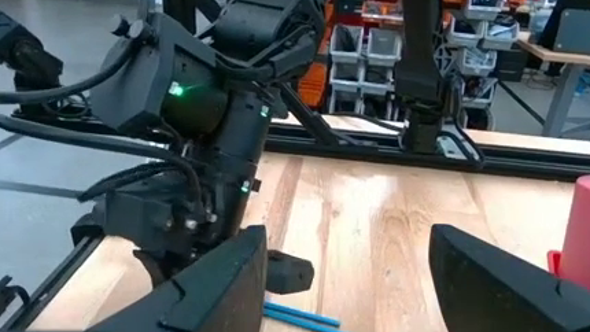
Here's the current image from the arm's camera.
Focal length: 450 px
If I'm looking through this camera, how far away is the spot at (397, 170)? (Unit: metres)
0.646
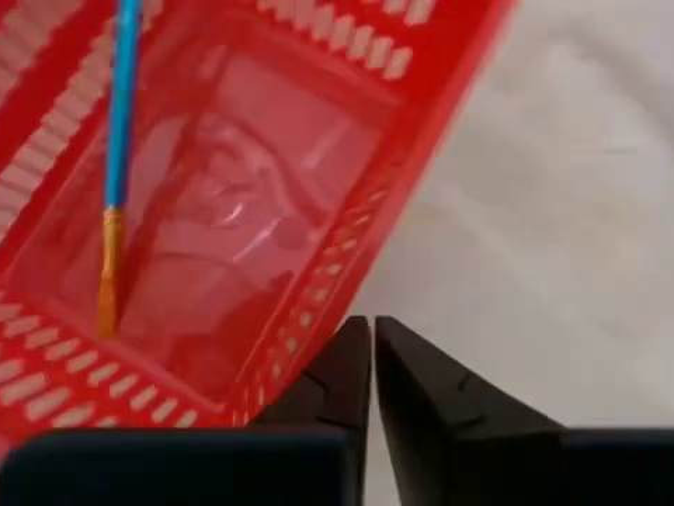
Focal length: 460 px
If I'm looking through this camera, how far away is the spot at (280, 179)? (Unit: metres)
0.155
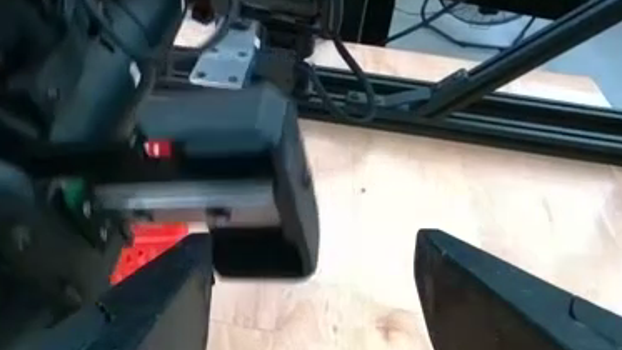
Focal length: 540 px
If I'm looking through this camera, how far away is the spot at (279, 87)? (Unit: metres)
0.504
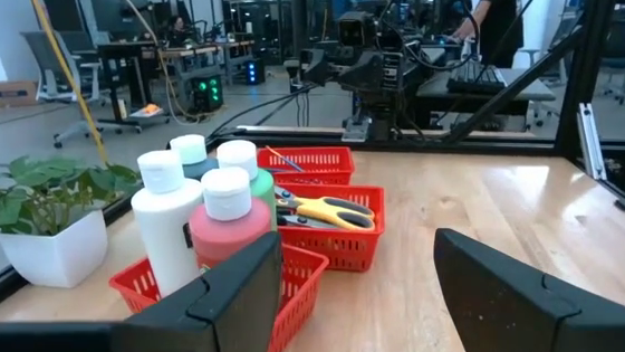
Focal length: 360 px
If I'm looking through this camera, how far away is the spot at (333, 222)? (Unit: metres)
0.398
